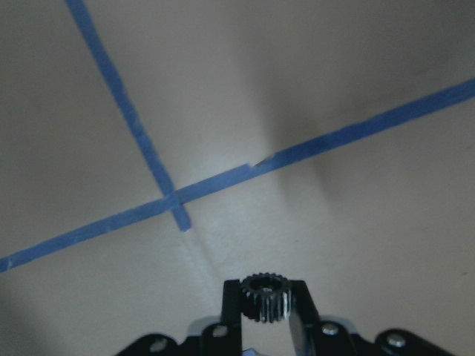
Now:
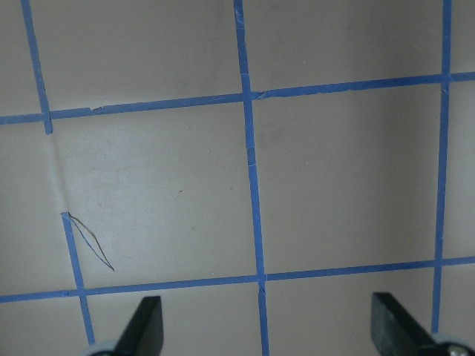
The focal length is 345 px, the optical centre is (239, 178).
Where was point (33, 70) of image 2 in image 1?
[126, 126]
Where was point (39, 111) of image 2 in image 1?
[159, 196]
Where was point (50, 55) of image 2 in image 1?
[150, 88]
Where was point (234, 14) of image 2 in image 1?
out of view
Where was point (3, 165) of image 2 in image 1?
[126, 298]
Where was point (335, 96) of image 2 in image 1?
out of view
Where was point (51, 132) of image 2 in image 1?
[189, 225]
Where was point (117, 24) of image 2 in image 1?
out of view
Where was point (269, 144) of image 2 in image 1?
out of view
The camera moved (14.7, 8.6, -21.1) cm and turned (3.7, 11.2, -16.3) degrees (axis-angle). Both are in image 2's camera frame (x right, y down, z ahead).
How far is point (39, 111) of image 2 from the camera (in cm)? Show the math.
Same point in image 1: (159, 196)
Lens distortion: small
Corrected for the turn = (159, 196) rotated by (-3.7, -11.2, 16.3) degrees = (79, 185)
Shift in y = 185 - 111 = 74 px
Pixels from centre = 185 - 178 = 7 px
Depth = (focal length * move down - pixels from centre * move ahead) / shift = (345 * 8.6 - 7 * (-21.1)) / 74 = (2967 - (-147.7)) / 74 = 3114.7 / 74 = 42.1 cm
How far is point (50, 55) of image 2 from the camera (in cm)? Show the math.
Same point in image 1: (150, 88)
Lens distortion: small
Corrected for the turn = (150, 88) rotated by (-3.7, -11.2, 16.3) degrees = (105, 74)
Shift in x = 105 - 50 = 55 px
Pixels from centre = 105 - 239 = -134 px
Depth = (focal length * move right - pixels from centre * move ahead) / shift = (345 * 14.7 - (-134) * (-21.1)) / 55 = (5071.5 - 2827.4) / 55 = 2244.1 / 55 = 40.8 cm
